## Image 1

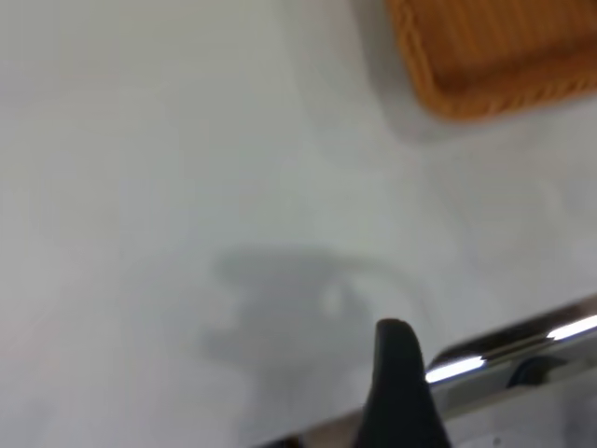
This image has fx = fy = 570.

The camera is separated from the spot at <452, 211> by fifty centimetres.
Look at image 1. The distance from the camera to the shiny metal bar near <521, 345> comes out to one hundred five centimetres.
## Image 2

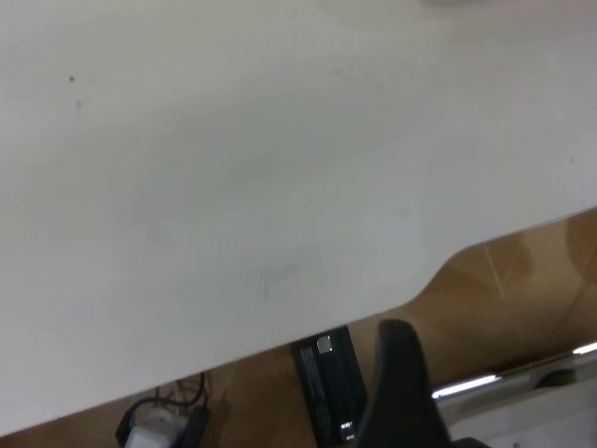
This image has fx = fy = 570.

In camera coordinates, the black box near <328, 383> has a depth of one hundred seventeen centimetres.
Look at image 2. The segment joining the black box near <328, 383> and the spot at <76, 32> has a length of ninety centimetres.
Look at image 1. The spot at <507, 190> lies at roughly fifty centimetres from the camera.
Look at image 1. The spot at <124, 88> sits fifty centimetres from the camera.
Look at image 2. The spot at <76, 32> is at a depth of forty-three centimetres.
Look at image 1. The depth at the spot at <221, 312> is fifty centimetres.
